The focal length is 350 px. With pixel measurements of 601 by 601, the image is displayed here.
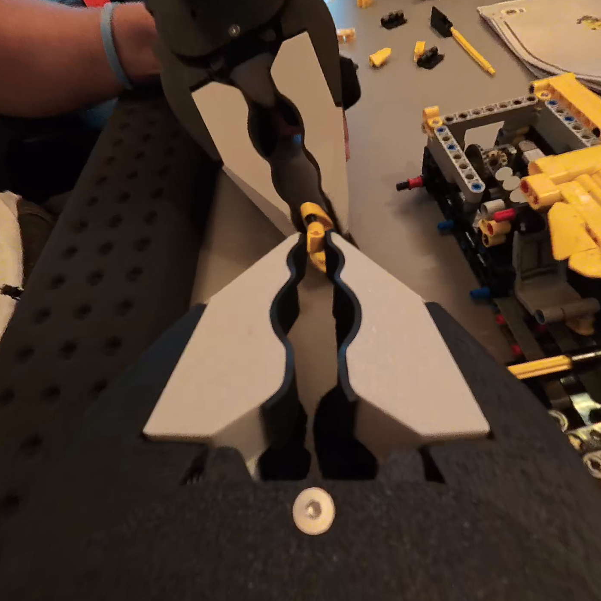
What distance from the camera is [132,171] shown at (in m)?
0.248

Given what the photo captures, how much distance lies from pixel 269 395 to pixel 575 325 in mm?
149

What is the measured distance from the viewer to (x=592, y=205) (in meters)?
0.118

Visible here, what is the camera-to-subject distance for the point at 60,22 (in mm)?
286

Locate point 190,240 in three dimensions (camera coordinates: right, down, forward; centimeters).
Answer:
(-6.8, -3.9, 21.9)

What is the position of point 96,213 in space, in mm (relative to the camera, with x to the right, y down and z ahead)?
(-133, -59, 232)

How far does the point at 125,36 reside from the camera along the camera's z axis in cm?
28.0

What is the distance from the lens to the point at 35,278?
21.2 centimetres

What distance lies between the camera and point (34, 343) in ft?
0.622

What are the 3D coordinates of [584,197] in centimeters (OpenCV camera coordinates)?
(10.7, -3.9, 12.0)

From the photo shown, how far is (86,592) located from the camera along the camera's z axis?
0.047 metres

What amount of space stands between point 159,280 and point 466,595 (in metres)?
0.189

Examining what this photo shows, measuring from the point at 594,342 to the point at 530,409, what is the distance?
0.396ft

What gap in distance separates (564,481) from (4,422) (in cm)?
21.2

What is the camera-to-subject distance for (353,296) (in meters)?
0.097

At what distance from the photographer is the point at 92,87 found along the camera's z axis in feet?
1.040

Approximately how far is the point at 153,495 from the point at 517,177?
7.54 inches

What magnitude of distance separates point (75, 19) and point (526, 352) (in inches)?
16.24
